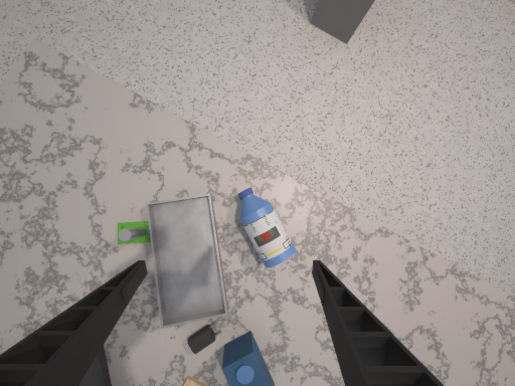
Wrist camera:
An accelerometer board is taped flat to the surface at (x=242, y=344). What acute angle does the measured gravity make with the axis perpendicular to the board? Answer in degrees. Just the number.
90
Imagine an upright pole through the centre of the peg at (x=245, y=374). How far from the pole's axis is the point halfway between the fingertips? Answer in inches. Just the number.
9.4
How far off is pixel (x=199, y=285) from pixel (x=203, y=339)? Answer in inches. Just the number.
3.8
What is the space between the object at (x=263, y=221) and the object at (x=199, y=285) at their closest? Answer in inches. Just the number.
2.0
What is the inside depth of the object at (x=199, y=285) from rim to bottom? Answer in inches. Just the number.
0.9
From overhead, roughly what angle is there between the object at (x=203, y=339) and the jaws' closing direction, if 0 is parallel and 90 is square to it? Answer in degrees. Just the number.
31
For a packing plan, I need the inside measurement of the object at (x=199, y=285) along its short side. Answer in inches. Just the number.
4.6
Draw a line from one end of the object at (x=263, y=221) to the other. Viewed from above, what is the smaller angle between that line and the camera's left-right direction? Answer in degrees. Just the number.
61
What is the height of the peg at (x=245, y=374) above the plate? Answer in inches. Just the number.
0.3
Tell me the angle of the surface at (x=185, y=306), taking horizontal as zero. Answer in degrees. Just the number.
0
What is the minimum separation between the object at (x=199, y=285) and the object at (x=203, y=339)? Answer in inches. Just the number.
0.6
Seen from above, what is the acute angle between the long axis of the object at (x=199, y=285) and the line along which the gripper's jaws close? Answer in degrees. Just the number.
81
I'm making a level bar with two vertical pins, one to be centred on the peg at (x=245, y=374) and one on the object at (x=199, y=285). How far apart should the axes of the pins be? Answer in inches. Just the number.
8.4
